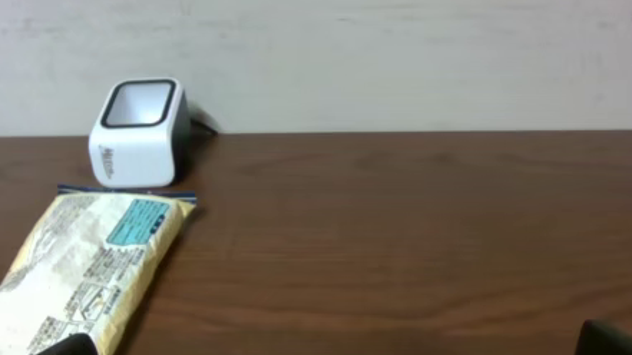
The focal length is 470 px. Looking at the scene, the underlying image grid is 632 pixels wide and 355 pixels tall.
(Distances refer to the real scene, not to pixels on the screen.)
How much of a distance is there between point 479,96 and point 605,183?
0.590ft

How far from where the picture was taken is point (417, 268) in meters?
0.36

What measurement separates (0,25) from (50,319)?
17.78 inches

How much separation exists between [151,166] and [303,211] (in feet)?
0.56

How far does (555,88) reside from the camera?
22.13 inches

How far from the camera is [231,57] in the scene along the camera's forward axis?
0.58 metres

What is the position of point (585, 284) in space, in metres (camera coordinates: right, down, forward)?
(0.202, 0.080, 0.337)

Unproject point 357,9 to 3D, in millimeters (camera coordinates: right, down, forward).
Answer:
(48, -192, 540)

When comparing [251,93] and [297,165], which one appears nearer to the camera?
[297,165]

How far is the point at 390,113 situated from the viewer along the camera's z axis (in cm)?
59.7

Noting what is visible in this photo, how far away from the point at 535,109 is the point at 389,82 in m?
0.19

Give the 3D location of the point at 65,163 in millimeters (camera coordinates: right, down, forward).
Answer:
(-306, -16, 574)

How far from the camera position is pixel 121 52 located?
0.59 m

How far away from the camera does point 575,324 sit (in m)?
0.30

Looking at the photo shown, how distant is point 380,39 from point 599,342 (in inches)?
20.05

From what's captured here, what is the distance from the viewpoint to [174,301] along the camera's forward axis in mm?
349

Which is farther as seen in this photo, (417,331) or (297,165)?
(297,165)

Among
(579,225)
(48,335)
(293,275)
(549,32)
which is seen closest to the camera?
(48,335)

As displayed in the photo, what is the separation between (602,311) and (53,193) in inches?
20.81

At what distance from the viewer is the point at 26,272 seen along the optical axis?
1.102 ft

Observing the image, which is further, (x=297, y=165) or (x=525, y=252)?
(x=297, y=165)

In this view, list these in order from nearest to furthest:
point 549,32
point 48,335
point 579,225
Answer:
point 48,335
point 579,225
point 549,32

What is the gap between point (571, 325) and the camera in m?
0.30
